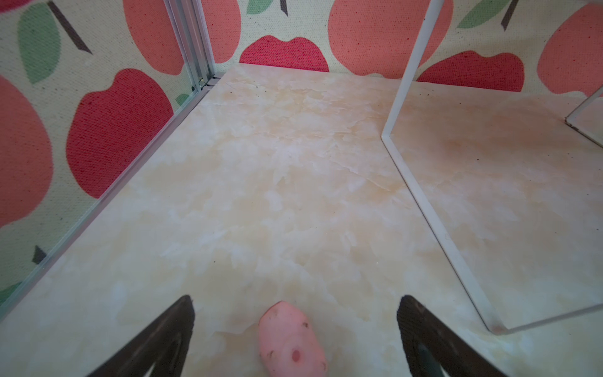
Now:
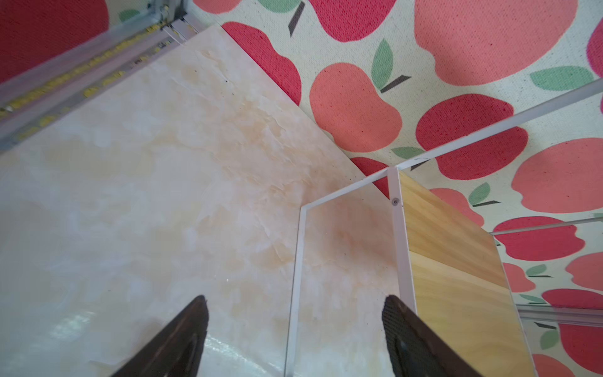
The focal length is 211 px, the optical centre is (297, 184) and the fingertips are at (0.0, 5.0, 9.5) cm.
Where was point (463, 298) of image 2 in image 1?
out of view
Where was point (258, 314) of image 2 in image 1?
[391, 253]
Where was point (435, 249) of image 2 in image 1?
out of view
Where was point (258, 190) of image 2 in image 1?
[323, 141]
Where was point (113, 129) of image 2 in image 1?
[184, 149]
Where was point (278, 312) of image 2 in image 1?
[418, 244]
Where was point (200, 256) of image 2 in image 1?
[289, 211]
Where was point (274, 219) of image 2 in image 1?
[355, 157]
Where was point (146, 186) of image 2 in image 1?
[221, 173]
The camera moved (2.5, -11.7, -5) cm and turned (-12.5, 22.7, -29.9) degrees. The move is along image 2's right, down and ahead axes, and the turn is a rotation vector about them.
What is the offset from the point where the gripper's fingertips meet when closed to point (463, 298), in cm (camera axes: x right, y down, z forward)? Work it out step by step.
In image 1: out of view, so can't triangulate
Estimated depth ≈ 21.9 cm
Right of the camera ≈ 17.3 cm
Down from the camera ≈ 11.1 cm
From the fingertips = (right, down, depth) - fingertips = (17.3, 11.1, 21.9) - (0.0, 5.0, 9.5) = (17.3, 6.1, 12.4) cm
Between the fingers? no
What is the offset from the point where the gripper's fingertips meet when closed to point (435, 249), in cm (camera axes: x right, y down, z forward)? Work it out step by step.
In image 1: out of view, so can't triangulate
Estimated depth ≈ 21.4 cm
Right of the camera ≈ 14.0 cm
Down from the camera ≈ 6.1 cm
From the fingertips = (right, down, depth) - fingertips = (14.0, 6.1, 21.4) - (0.0, 5.0, 9.5) = (14.0, 1.1, 11.9) cm
Between the fingers? no
